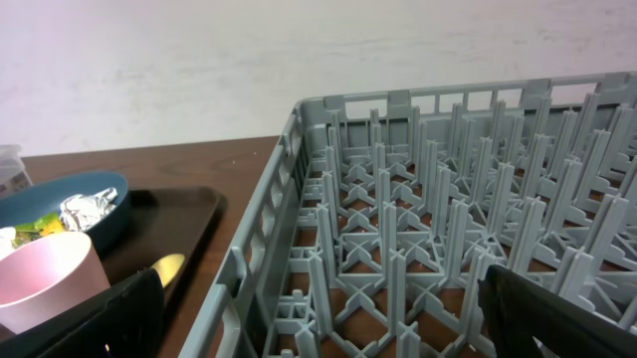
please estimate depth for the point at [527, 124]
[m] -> about 0.458 m
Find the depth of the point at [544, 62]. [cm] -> about 53.2 cm
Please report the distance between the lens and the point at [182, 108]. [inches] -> about 24.3 in
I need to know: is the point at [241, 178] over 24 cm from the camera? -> yes
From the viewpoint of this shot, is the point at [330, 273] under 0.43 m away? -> yes
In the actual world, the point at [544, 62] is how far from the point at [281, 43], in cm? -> about 44.1 cm
